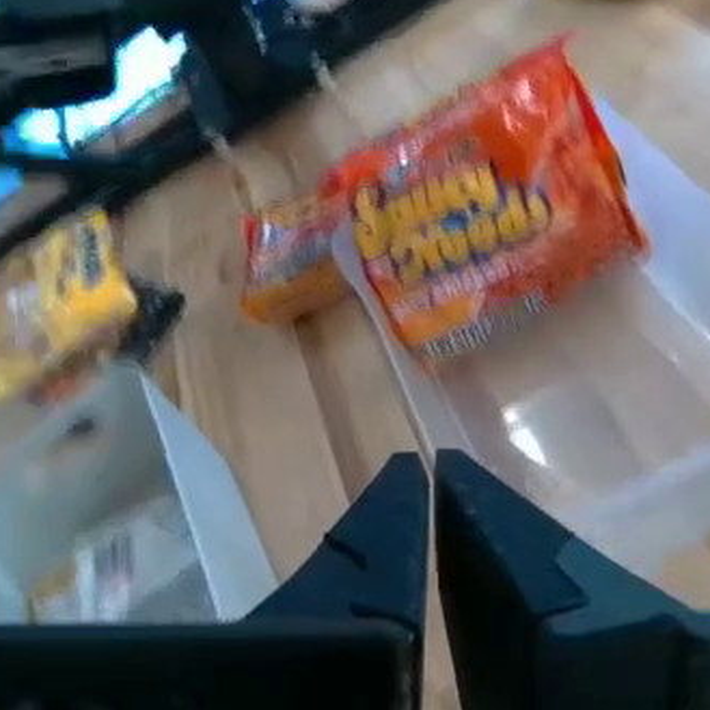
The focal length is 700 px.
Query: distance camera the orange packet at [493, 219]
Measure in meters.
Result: 0.310 m
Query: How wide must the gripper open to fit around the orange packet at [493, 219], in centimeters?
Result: 12.2 cm
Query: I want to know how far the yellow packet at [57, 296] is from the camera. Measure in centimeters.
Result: 46.6 cm
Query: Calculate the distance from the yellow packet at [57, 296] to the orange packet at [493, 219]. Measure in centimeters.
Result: 30.6 cm
